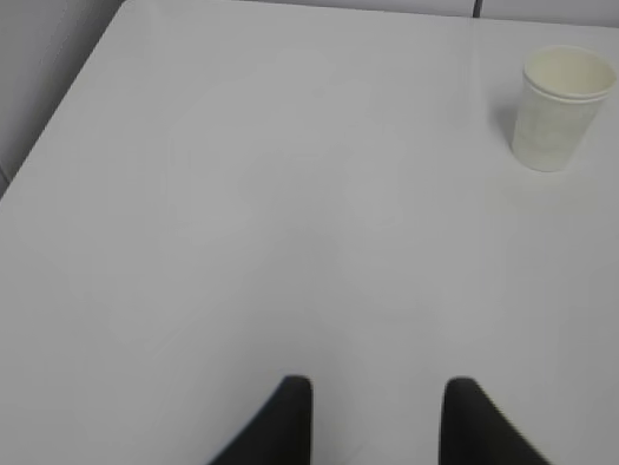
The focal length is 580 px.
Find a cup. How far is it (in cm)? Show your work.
Location: (568, 82)
Opposite edges: (523, 87), (588, 126)
Span in pixels = √((588 - 523)² + (126 - 87)²) = 76 px
True span ≈ 6.0 cm
Distance from the camera = focal length × true span / span in pixels = 580 × 6.0 / 76 = 45.8 cm
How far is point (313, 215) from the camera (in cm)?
46.2
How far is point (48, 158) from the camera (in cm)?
48.8
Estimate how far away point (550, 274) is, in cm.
43.5
